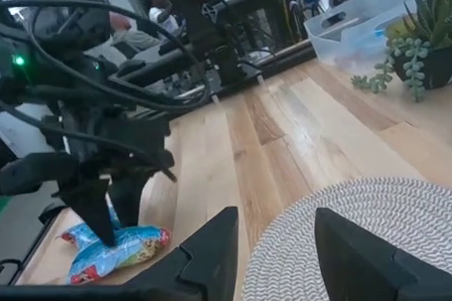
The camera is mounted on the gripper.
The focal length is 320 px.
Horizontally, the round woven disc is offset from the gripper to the right.
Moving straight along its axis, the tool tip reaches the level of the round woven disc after 123 millimeters.
